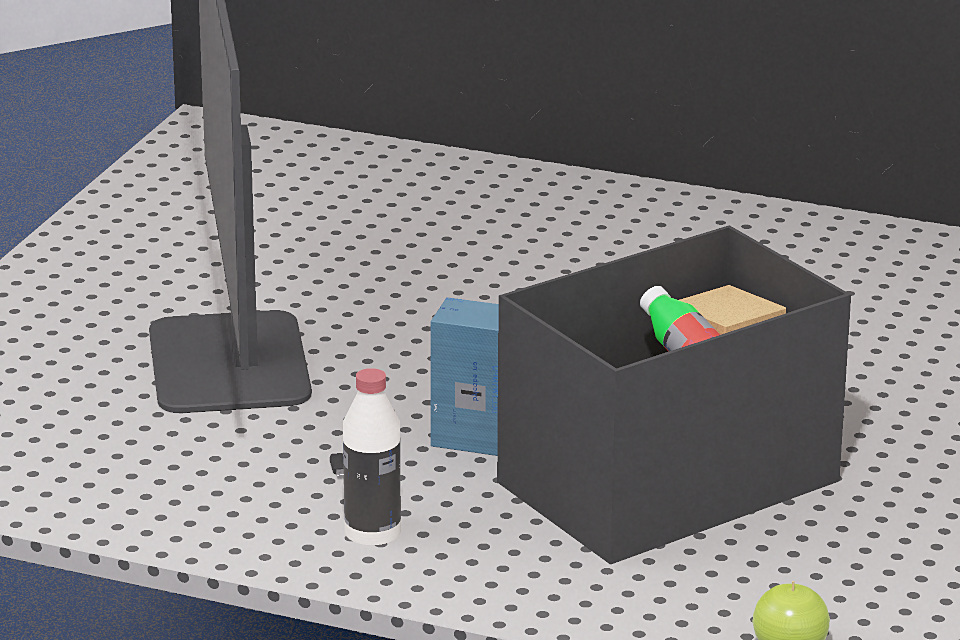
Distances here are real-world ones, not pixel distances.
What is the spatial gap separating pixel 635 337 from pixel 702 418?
206mm

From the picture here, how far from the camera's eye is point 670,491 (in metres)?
3.221

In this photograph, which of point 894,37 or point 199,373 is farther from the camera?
point 894,37

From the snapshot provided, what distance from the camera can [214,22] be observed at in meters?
3.373

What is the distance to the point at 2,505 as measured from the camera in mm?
3311

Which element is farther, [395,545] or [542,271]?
[542,271]

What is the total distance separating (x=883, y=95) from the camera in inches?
152.92

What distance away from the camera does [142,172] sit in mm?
4056

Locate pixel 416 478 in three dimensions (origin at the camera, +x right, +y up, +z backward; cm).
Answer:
(-6.7, -16.7, -336.5)

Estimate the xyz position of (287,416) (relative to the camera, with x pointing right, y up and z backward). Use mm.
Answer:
(-210, -105, -3484)

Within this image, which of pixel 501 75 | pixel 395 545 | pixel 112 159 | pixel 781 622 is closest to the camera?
pixel 781 622

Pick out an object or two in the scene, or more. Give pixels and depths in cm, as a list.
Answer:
- bottle (371, 463): 320.0 cm
- box (464, 376): 337.5 cm

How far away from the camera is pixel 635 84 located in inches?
157.43

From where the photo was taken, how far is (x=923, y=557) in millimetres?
3226

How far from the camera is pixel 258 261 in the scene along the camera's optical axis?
382.8 cm

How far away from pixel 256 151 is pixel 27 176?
1.597 meters

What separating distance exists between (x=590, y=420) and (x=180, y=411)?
21.18 inches

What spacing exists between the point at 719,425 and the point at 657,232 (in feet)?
2.340
